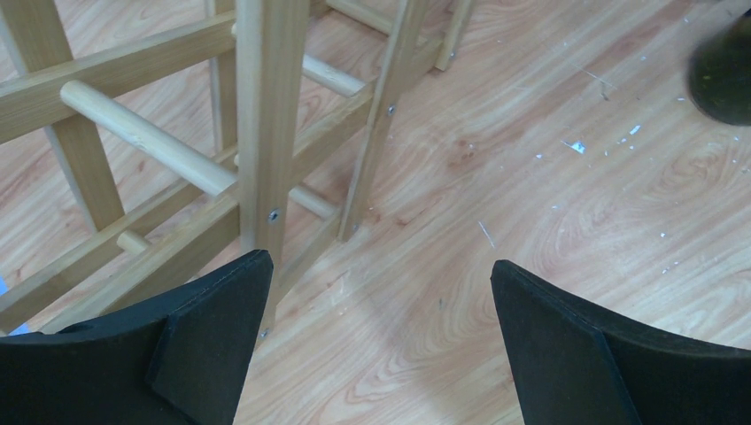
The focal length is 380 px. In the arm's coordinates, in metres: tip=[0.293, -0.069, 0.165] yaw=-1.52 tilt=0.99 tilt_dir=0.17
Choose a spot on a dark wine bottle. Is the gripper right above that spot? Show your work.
Dark wine bottle: at (721, 57)
Where the gripper would land: (418, 261)
Error right in the picture ≈ 0.201 m
Error up in the picture ≈ 0.136 m
Picture right, in the arm's axes = (cos(yaw), sin(yaw)) = (cos(-1.52), sin(-1.52)) = (0.051, -0.999)
Picture up, in the arm's axes = (-sin(yaw), cos(yaw)) = (0.999, 0.051)
Move = error right · picture right + error up · picture up = 0.201 · (0.051, -0.999) + 0.136 · (0.999, 0.051) = (0.146, -0.194) m
Goal = tip + move = (0.293, -0.069) + (0.146, -0.194) = (0.439, -0.263) m
Length of the move = √(0.146² + (-0.194)²) = 0.243 m
Lined up (within 0.02 m)? 0.243 ≥ 0.02, so no
